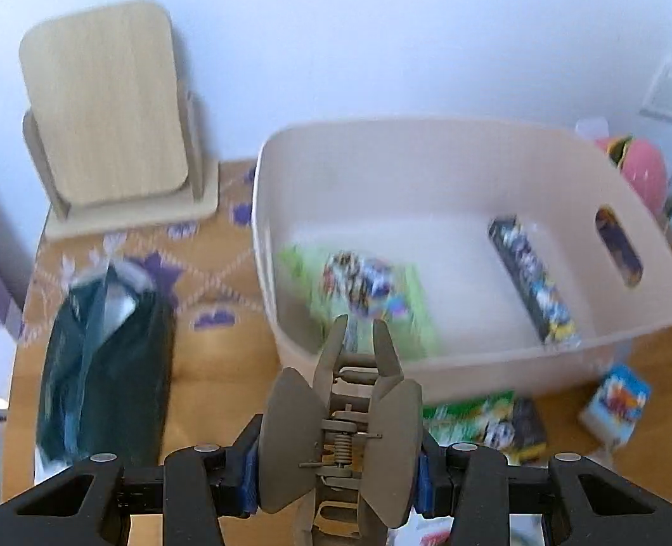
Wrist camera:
Q: Does the dark green bag sit beyond the 0.2 metres mark from the camera? Return a boolean.
A: True
Q: What distance separates the wooden table seen at (x=224, y=342) from the camera? I need it in m.
A: 0.362 metres.
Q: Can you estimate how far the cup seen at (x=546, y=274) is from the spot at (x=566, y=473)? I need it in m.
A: Not in view.
